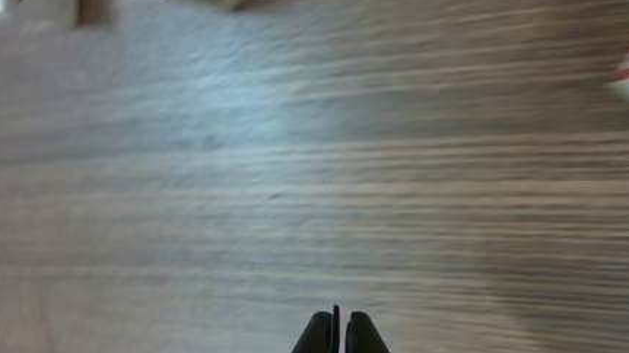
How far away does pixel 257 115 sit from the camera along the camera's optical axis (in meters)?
0.16

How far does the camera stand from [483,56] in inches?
4.92

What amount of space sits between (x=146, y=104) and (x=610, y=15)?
0.488 feet

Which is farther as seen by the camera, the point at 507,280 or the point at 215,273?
the point at 215,273

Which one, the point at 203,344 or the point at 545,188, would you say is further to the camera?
the point at 203,344

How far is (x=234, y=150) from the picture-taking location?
0.16 meters

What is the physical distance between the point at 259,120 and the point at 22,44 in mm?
113

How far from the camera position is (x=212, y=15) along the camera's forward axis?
0.517 ft

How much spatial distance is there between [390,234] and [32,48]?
6.31 inches

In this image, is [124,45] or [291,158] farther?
[124,45]

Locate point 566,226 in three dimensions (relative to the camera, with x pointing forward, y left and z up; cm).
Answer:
(12.3, -6.8, -1.3)

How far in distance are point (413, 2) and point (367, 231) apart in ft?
0.23

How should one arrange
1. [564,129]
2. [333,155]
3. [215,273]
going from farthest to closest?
1. [215,273]
2. [333,155]
3. [564,129]

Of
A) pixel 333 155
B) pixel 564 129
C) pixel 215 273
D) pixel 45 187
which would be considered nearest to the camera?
pixel 564 129

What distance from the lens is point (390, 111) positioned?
0.452ft

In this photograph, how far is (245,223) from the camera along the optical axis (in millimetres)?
164

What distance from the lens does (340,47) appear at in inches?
5.55

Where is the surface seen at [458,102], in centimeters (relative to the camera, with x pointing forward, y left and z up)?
(12.9, -4.0, 2.1)

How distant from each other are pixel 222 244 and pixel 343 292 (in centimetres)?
4.7

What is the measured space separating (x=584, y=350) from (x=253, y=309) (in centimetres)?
10.4

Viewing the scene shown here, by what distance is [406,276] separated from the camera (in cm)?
14.3

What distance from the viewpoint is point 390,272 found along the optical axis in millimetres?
145

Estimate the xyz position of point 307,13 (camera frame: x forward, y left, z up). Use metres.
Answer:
(0.144, 0.002, 0.050)
